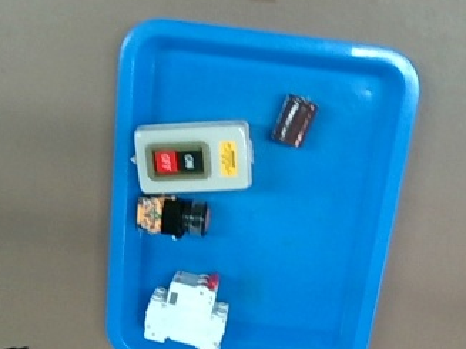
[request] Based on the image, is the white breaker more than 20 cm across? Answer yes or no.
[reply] No.
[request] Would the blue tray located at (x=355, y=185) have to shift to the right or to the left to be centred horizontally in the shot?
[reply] Left.
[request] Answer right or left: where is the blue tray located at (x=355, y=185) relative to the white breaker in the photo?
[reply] Right.
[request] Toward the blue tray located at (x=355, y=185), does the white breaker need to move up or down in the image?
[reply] Up.
